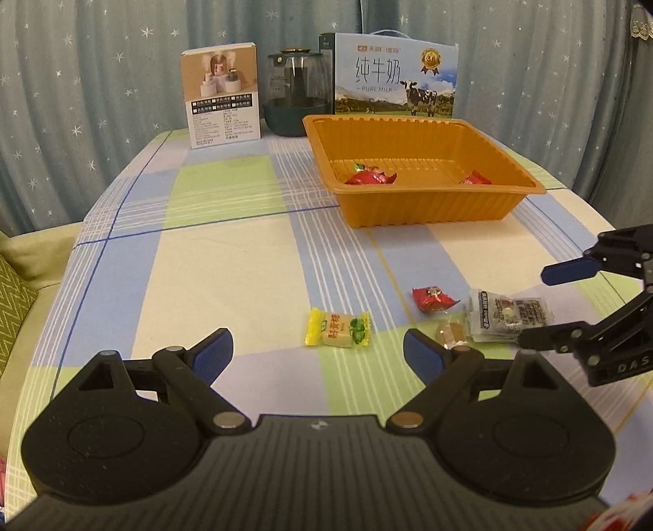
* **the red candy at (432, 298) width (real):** 2.0 centimeters
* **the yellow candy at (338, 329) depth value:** 21.1 centimeters
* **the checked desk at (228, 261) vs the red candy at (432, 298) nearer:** The red candy
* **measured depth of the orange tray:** 30.4 centimeters
